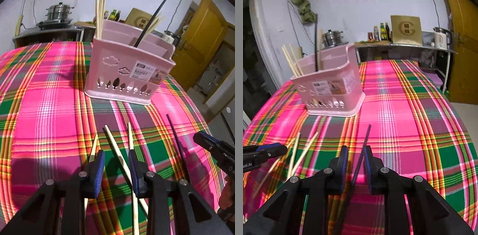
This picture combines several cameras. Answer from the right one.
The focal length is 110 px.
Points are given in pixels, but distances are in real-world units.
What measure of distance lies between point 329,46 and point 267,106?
1.000 m

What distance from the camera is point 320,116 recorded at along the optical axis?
25.8 cm

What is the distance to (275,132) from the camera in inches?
9.91

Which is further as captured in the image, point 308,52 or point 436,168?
point 308,52

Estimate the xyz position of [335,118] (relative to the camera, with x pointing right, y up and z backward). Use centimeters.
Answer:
(-5.6, -0.3, -24.3)

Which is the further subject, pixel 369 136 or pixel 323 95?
pixel 323 95

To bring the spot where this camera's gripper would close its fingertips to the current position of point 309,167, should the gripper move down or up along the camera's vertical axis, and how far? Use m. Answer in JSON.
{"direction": "down", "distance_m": 0.045}

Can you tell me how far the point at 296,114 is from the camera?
0.952 ft

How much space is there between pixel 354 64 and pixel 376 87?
0.370ft

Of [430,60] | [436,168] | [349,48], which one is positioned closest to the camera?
[436,168]

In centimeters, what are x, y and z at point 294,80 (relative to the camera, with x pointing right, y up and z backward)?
(-14.8, 8.5, -20.7)

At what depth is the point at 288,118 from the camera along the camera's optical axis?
11.24 inches

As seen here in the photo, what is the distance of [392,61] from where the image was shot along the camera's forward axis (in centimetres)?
49.1

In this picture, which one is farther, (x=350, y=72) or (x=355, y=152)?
(x=350, y=72)

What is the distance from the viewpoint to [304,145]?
0.667 ft

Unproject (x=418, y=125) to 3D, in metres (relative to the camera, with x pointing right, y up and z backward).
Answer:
(0.109, -0.013, -0.190)

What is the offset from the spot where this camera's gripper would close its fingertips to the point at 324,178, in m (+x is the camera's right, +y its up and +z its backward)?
(-0.019, -0.001, 0.062)

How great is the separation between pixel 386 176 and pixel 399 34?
1.156 m

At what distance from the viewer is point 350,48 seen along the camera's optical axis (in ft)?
0.609

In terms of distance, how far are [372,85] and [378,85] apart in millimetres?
19

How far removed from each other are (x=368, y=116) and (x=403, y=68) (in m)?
0.299

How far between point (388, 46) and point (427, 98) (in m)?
1.252

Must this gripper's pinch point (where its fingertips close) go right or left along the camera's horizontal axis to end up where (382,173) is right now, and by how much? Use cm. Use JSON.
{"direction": "right", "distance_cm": 2.1}

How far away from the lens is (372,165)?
0.084 meters

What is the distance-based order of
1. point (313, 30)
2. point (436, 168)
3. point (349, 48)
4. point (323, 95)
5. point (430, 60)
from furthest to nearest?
point (313, 30) → point (430, 60) → point (323, 95) → point (349, 48) → point (436, 168)

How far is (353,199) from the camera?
0.121 meters

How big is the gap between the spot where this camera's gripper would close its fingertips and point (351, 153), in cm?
5.1
